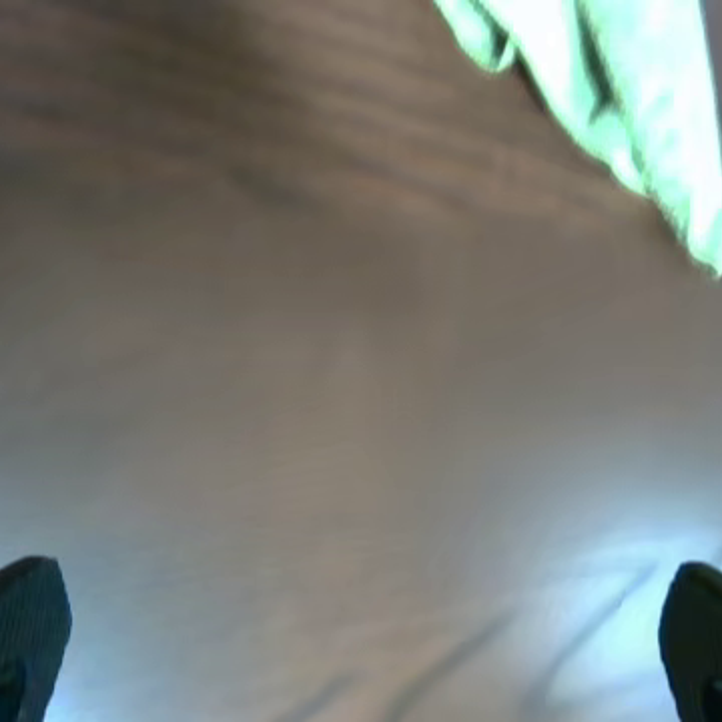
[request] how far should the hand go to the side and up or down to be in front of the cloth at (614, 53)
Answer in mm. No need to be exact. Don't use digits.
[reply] one hundred eleven millimetres right, then sixty-nine millimetres up
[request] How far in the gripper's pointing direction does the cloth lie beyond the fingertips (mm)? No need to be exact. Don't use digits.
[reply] two hundred forty millimetres
